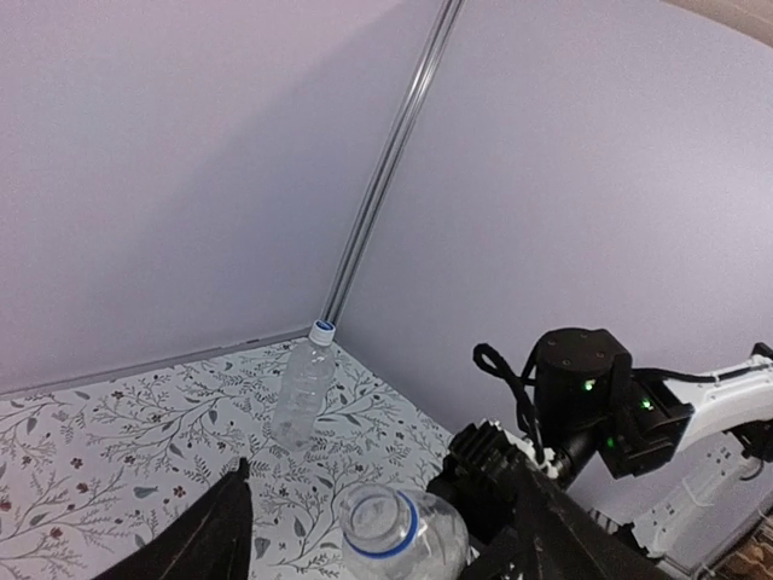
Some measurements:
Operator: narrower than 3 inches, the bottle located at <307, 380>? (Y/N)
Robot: Y
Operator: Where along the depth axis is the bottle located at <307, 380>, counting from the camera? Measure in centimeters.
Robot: 53.6
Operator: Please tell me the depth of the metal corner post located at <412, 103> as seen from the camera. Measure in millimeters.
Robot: 813
